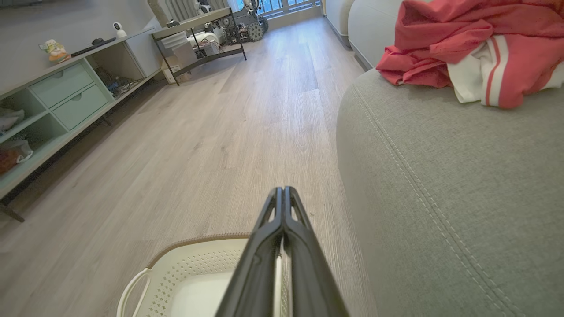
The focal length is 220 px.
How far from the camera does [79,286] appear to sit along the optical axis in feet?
2.146

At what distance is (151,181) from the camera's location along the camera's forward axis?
98.7cm

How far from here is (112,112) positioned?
201.3 cm

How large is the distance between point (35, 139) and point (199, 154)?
1159mm

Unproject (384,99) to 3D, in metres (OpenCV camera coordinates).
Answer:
(0.164, -0.093, 0.345)

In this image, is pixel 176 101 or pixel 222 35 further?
pixel 222 35

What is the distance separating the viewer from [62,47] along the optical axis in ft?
4.915

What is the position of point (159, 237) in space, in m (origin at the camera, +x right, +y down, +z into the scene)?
(-0.402, 0.260, 0.721)

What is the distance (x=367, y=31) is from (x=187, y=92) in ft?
4.874

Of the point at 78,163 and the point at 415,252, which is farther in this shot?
the point at 78,163

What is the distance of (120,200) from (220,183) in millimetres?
478

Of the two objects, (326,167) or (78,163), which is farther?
(78,163)

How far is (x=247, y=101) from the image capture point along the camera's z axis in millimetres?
1403

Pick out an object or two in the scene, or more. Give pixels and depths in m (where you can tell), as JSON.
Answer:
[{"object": "metal rack", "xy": [205, 20]}, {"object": "seat", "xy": [440, 185], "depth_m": 0.214}]

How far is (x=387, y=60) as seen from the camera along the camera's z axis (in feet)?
1.110

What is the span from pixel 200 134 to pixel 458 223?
47.34 inches

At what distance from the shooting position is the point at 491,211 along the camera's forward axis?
0.178m

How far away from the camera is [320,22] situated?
8.955ft
